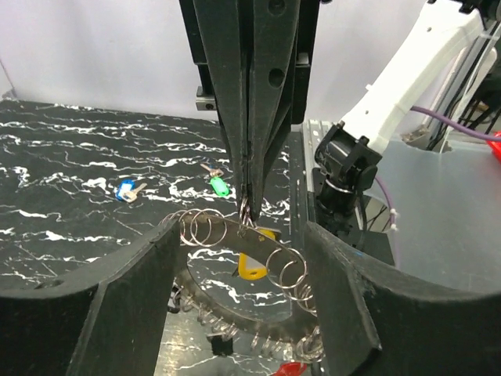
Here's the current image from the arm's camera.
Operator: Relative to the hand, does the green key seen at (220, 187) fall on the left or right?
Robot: left
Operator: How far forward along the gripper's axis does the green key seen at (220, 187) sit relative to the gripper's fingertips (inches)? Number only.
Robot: 11.0
